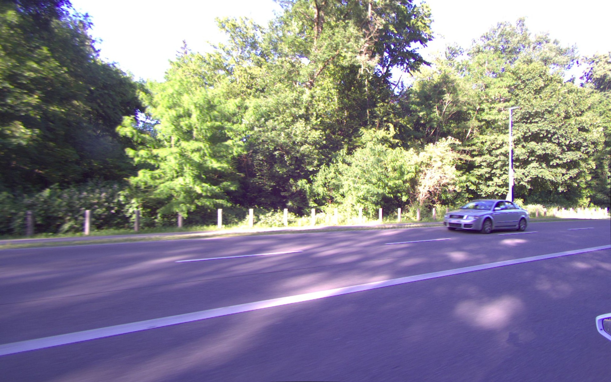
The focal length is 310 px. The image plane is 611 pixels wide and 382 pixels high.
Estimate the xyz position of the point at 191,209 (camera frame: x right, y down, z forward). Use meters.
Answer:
(-5.88, 0.78, 15.78)

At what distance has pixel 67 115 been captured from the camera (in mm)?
17760

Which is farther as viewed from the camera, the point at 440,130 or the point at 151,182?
the point at 440,130

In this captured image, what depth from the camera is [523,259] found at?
7314mm

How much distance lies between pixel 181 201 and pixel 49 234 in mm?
4535

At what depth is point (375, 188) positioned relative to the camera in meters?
18.4

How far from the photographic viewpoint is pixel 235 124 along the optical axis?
19.6 metres

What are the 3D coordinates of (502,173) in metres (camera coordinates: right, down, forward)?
(17.47, -1.76, 28.18)

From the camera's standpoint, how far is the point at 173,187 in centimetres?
1432

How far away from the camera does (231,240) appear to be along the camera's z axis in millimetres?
9054

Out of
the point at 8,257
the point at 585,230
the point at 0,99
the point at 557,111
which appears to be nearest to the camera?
the point at 8,257

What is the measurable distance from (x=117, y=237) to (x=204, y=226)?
4717 mm

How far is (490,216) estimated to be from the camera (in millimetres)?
13060

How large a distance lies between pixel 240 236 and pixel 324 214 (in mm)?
9157

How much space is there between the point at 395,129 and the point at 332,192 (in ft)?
25.5

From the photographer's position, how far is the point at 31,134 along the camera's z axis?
11.7 metres

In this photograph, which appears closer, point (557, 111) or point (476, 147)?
point (557, 111)

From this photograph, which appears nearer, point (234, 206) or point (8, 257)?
point (8, 257)

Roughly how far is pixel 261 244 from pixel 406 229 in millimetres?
6773

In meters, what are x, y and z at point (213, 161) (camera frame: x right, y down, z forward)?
(-4.51, -1.46, 14.99)

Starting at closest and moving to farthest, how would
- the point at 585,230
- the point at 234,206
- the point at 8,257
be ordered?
1. the point at 8,257
2. the point at 585,230
3. the point at 234,206

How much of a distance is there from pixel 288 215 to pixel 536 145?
69.8 ft

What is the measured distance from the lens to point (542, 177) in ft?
91.7
